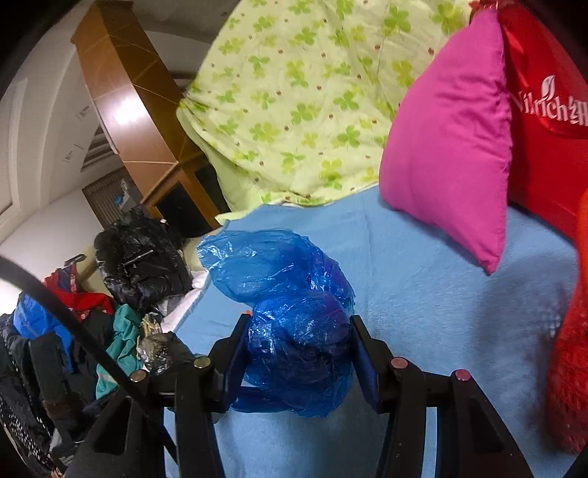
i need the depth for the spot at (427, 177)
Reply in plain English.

The spot at (427, 177) has a depth from the camera of 26.6 cm.

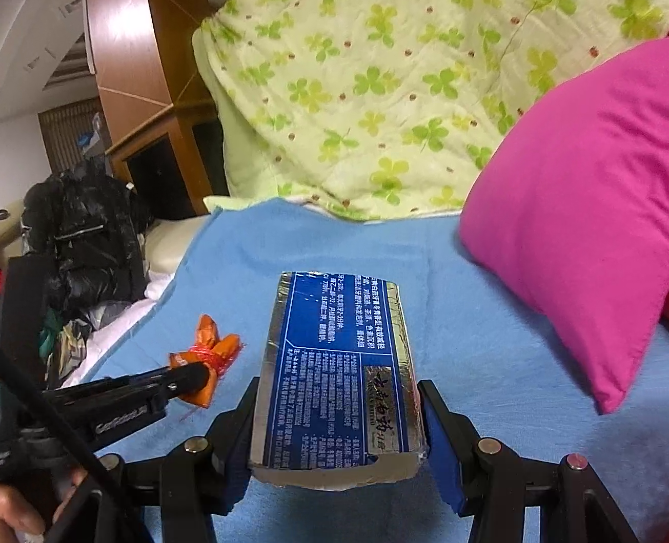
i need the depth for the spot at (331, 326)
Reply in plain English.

The spot at (331, 326) has a depth from the camera of 12.0 cm.

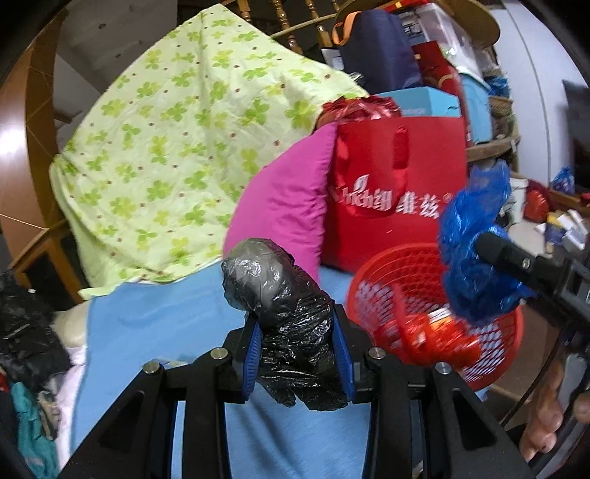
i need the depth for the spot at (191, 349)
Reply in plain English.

The spot at (191, 349) has a depth from the camera of 41.5 cm.

